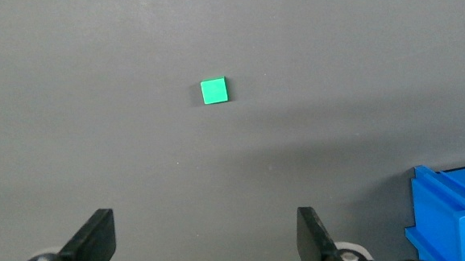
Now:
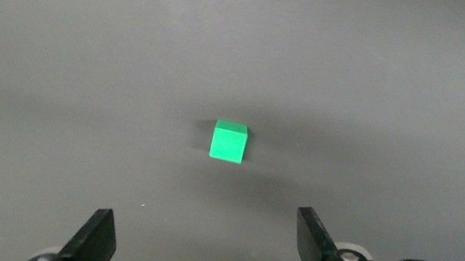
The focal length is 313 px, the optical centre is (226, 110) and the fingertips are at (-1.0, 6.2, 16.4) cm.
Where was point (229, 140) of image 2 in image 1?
[213, 87]
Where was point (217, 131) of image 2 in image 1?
[203, 85]
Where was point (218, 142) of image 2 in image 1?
[207, 92]
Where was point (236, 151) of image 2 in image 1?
[221, 92]
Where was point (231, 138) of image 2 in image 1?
[214, 85]
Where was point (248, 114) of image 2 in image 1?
[221, 67]
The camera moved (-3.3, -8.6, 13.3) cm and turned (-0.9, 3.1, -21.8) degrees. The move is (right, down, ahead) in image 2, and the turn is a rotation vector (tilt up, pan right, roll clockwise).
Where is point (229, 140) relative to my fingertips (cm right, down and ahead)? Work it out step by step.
In image 1: (213, 87)
Lens distortion: small
Corrected for the turn = (213, 87) rotated by (0.9, -3.1, 21.8) degrees = (207, 76)
Shift in y = 76 - 140 = -64 px
Pixels from centre = 76 - 110 = -34 px
Depth = (focal length * move down - pixels from centre * move ahead) / shift = (313 * (-8.6) - (-34) * 13.3) / (-64) = (-2691.8 - (-452.2)) / (-64) = -2239.6 / (-64) = 35.0 cm
Right of the camera = (x - centre x) * depth / focal length = (229 - 226) * 35.0 / 313 = 0.3 cm
Down from the camera = (y - centre y) * depth / focal length = (140 - 110) * 35.0 / 313 = 3.4 cm
Offset = (right, down, depth) - fingertips = (0.3, 3.4, 35.0) - (-1.0, 6.2, 16.4) = (1.3, -2.8, 18.6) cm
Would the fingertips close on that exact spot? no
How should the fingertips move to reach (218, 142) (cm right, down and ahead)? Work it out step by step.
In image 1: (207, 92)
Lens distortion: small
Corrected for the turn = (207, 92) rotated by (0.9, -3.1, 21.8) degrees = (199, 78)
Shift in y = 78 - 142 = -64 px
Pixels from centre = 78 - 110 = -32 px
Depth = (focal length * move down - pixels from centre * move ahead) / shift = (313 * (-8.6) - (-32) * 13.3) / (-64) = (-2691.8 - (-425.6)) / (-64) = -2266.2 / (-64) = 35.4 cm
Right of the camera = (x - centre x) * depth / focal length = (218 - 226) * 35.4 / 313 = -0.9 cm
Down from the camera = (y - centre y) * depth / focal length = (142 - 110) * 35.4 / 313 = 3.6 cm
Offset = (right, down, depth) - fingertips = (-0.9, 3.6, 35.4) - (-1.0, 6.2, 16.4) = (0.1, -2.6, 19.0) cm
Would the fingertips close on that exact spot? no
